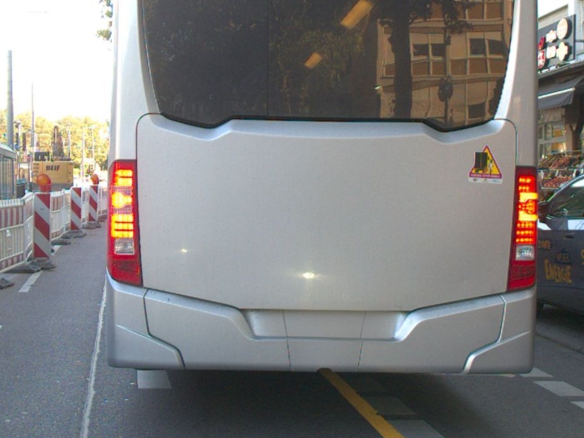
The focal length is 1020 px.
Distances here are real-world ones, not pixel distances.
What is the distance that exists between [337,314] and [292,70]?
133 centimetres

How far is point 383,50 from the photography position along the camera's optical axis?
226 inches

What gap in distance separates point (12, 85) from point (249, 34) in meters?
54.1

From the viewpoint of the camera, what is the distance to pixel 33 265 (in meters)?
16.1

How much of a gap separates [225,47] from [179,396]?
1.86 m

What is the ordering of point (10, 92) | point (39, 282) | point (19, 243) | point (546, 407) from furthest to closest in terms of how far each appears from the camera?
point (10, 92)
point (19, 243)
point (39, 282)
point (546, 407)

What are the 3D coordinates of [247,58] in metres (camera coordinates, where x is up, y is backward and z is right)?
(0.86, -5.70, -0.25)

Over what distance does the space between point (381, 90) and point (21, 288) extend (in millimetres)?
8888

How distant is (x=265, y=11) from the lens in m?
5.63

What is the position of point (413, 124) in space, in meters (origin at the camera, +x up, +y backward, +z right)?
(0.51, -5.74, 0.68)

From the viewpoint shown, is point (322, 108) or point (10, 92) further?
point (10, 92)

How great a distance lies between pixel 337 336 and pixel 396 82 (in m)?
1.40

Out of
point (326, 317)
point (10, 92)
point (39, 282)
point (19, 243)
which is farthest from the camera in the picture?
point (10, 92)

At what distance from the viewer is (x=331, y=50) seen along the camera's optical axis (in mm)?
5743

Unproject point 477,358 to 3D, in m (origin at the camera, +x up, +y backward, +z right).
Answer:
(-0.75, -5.88, 1.05)

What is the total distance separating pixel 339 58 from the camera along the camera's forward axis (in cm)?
578

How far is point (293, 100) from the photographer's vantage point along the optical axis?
5700 millimetres

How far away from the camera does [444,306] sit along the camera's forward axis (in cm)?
582

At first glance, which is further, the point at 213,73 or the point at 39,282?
the point at 39,282

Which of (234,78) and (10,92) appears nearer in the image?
(234,78)

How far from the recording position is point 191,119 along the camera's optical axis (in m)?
5.76

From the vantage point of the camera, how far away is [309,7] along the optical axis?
5.66 metres

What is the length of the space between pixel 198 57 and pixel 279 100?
0.51 metres
